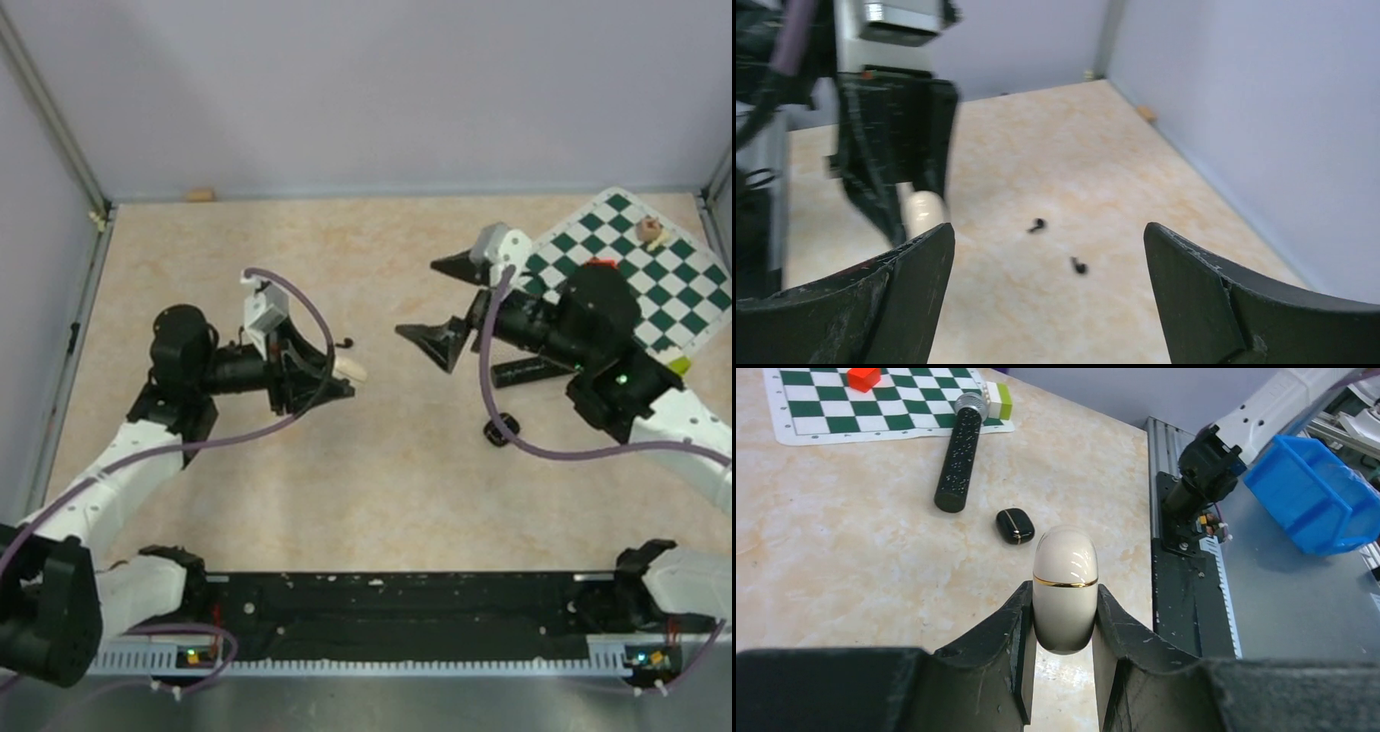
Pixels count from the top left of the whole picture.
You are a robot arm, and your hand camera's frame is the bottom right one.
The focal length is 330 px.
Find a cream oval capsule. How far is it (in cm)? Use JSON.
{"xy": [1063, 561], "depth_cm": 10.6}
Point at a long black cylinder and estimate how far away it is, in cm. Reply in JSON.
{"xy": [956, 462], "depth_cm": 44.0}
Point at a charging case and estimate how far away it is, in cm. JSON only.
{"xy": [1015, 526], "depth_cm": 42.3}
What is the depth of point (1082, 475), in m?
0.568
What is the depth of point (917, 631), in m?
0.332
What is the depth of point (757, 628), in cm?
28.9
